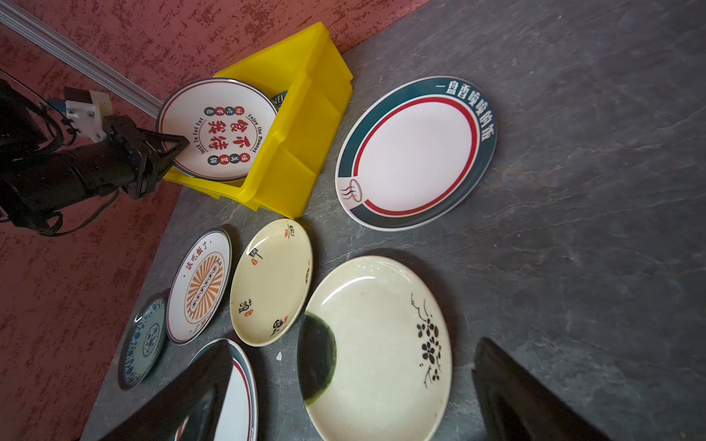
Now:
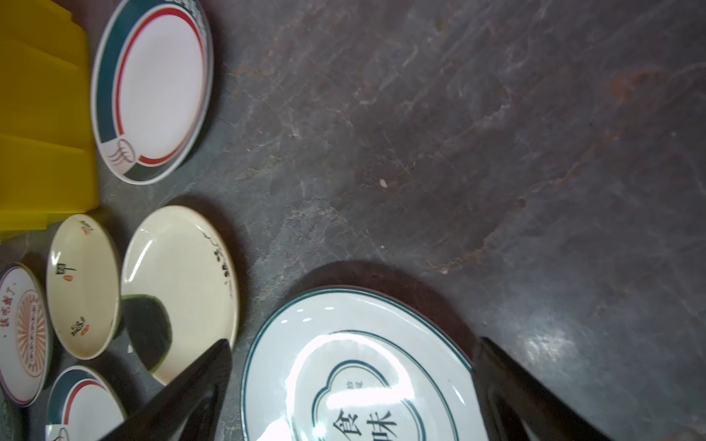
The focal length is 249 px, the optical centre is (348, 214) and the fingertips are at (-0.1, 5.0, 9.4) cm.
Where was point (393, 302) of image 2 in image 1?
out of view
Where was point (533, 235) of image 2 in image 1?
out of view
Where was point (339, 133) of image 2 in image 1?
[652, 287]
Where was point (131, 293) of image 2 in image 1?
[312, 312]
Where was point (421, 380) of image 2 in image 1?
out of view
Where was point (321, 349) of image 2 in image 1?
out of view
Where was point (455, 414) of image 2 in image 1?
out of view
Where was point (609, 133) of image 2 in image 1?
out of view
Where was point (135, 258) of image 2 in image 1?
[334, 284]
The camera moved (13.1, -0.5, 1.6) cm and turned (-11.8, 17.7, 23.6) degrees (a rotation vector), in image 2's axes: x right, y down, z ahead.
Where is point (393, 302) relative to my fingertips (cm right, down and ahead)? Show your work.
Match in image 1: out of view, so can't triangulate
Depth by eye ≈ 14.7 cm
Right of the camera ≈ 2.7 cm
Down from the camera ≈ 4.9 cm
Offset = (right, down, depth) − fingertips = (2.7, 4.9, 14.7) − (-0.1, 5.0, 9.4) = (2.8, -0.1, 5.3) cm
If I closed now, would that point be between the fingertips? no
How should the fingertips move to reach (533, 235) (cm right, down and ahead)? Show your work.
Match in image 1: out of view, so can't triangulate
Depth by eye ≈ 13.6 cm
Right of the camera = (x − centre x) × depth ÷ focal length = (533 − 348) × 13.6 ÷ 249 = 10.1 cm
Down from the camera = (y − centre y) × depth ÷ focal length = (235 − 214) × 13.6 ÷ 249 = 1.1 cm
Offset = (right, down, depth) − fingertips = (10.1, 1.1, 13.6) − (-0.1, 5.0, 9.4) = (10.2, -3.9, 4.2) cm
If I closed now, would that point be between the fingertips? no
